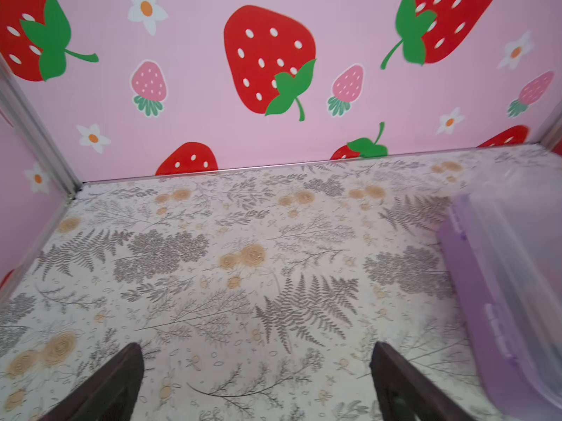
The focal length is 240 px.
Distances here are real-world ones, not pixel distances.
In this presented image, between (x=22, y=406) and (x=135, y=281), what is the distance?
0.165m

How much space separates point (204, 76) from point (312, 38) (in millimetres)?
218

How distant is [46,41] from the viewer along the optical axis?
38.1 cm

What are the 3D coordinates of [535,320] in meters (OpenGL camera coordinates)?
(0.243, -0.099, -0.247)

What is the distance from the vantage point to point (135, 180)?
1.705 feet

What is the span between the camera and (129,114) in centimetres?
47.5

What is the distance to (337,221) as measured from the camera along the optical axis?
0.444 metres

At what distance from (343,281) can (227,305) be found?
17.4 cm

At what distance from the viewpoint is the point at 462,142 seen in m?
0.667

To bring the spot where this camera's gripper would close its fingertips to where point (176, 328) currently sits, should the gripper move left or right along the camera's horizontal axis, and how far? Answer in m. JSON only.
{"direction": "left", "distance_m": 0.129}

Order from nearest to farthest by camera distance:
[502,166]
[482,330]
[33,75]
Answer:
[482,330] → [33,75] → [502,166]

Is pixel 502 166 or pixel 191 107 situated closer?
pixel 191 107

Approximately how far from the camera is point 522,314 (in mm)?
261

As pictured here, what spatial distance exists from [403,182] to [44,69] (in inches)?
28.66

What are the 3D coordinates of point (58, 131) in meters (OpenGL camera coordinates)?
(-0.477, 0.159, -0.466)

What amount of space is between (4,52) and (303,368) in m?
0.673

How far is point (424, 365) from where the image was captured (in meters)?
0.284

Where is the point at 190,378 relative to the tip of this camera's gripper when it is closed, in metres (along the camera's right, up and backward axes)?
(-0.095, -0.128, -0.166)

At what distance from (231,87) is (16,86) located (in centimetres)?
39.9

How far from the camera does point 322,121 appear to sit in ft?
1.859

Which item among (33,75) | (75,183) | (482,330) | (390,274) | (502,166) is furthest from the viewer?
(502,166)

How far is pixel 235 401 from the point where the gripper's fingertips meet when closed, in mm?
212

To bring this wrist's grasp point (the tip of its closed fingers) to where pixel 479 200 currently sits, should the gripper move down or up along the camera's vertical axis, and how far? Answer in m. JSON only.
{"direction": "up", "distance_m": 0.068}

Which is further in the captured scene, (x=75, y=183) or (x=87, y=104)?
(x=75, y=183)

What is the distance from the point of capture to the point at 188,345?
28.2 cm

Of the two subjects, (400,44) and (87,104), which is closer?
(87,104)

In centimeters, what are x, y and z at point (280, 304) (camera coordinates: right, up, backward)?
(-0.3, -12.4, -32.6)
